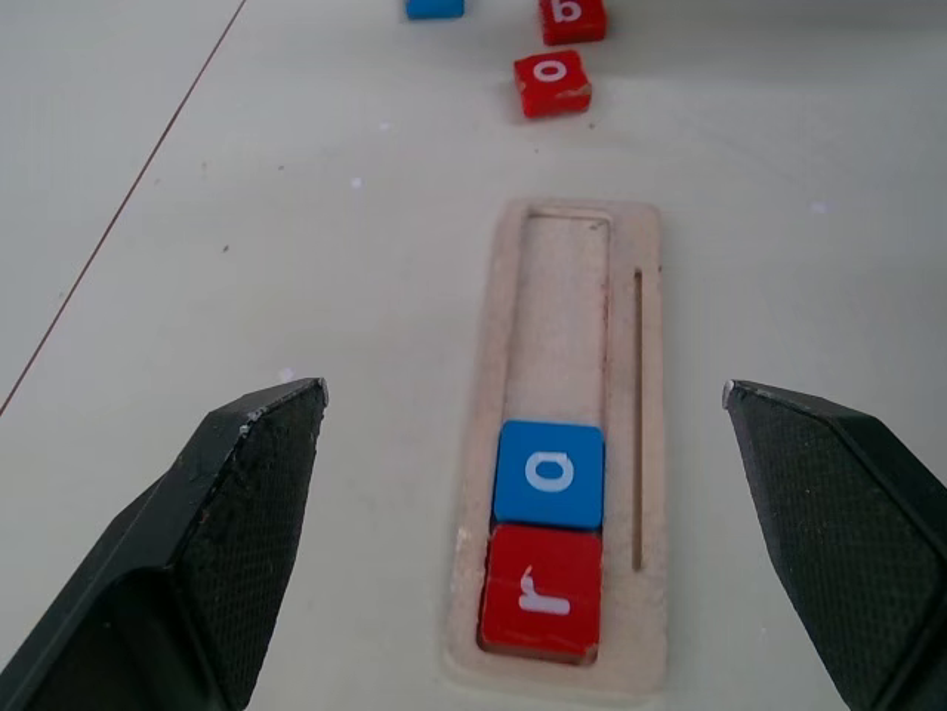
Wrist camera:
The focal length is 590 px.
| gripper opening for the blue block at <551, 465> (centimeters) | 3 |
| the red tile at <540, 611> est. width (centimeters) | 3 |
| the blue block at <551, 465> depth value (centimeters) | 17 |
